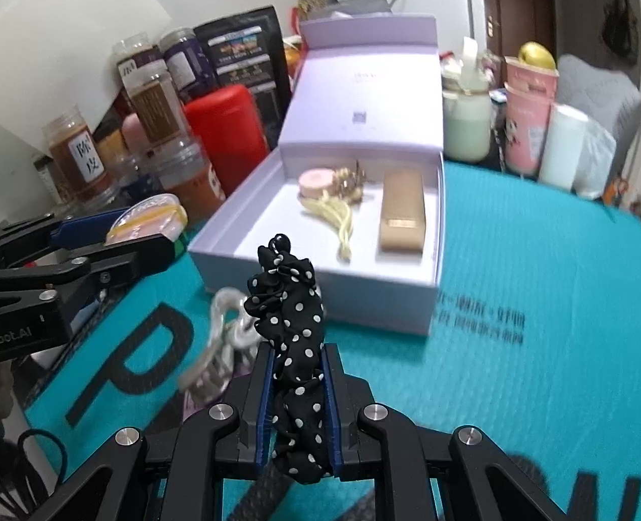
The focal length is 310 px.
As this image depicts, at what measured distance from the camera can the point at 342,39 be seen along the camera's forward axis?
0.426 meters

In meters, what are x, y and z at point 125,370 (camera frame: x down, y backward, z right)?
(0.105, -0.241, -0.184)

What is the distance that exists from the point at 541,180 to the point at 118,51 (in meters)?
0.646

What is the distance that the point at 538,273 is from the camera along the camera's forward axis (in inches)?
10.16

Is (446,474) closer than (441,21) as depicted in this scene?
Yes

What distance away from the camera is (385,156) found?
373 mm

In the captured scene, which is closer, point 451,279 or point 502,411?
point 502,411

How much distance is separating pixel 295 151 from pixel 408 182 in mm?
167

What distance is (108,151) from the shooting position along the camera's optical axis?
342mm

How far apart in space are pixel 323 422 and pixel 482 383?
164 mm

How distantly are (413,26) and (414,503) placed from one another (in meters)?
0.541

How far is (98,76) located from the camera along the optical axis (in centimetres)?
29.4

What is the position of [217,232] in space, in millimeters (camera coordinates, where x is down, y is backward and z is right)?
(-29, -308, -106)

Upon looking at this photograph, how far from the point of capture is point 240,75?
0.419m

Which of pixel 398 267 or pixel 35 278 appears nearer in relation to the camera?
pixel 35 278

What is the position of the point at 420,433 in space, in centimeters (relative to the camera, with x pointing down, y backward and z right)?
(4.7, -7.3, 2.8)

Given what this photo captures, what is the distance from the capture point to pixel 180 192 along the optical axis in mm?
348

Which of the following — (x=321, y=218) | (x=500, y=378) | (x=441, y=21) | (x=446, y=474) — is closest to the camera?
(x=446, y=474)

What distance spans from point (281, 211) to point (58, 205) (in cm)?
32.8

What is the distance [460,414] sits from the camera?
0.608ft

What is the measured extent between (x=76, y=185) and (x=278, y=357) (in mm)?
358

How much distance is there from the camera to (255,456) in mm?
64

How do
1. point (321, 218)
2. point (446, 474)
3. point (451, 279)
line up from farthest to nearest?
point (321, 218)
point (451, 279)
point (446, 474)
